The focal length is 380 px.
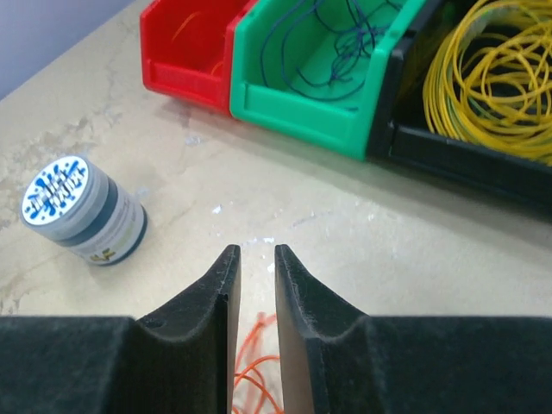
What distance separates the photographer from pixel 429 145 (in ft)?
0.735

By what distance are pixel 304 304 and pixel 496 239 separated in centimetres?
18.9

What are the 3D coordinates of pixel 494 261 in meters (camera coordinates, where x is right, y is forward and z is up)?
(0.127, 0.222, -0.032)

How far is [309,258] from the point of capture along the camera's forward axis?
0.843ft

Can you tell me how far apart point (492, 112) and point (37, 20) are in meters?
0.593

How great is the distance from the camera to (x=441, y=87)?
23.7 centimetres

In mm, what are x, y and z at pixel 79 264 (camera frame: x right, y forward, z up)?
(-170, 316, -50)

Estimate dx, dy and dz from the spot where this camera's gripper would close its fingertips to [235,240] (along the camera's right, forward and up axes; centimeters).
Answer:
(-2.3, 13.2, -0.7)

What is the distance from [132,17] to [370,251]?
0.476m

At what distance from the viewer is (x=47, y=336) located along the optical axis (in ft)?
0.107

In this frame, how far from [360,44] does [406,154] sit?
154 mm

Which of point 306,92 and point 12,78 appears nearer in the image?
point 306,92

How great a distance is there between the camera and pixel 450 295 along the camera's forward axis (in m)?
0.219

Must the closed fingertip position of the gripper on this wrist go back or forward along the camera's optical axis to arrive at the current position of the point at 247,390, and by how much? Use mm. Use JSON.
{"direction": "forward", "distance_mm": 74}

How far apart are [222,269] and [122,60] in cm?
44.3

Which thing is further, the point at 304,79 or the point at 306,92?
the point at 306,92

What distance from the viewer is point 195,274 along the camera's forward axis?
0.277m

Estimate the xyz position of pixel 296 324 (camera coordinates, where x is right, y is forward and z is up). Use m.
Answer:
(0.004, 0.074, -0.023)

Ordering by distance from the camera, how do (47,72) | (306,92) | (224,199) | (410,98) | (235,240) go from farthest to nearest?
(47,72), (306,92), (224,199), (235,240), (410,98)

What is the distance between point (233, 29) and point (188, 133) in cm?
11.2

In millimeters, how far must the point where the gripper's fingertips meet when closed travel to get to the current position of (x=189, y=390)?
93

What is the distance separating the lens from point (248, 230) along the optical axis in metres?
0.282

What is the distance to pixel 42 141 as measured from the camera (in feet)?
1.411

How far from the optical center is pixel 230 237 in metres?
0.284

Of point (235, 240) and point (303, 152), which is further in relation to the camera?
point (303, 152)

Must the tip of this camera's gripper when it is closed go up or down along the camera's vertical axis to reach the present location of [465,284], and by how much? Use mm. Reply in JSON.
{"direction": "down", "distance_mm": 27}

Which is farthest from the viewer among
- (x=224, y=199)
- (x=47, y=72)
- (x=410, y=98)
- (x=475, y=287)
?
(x=47, y=72)
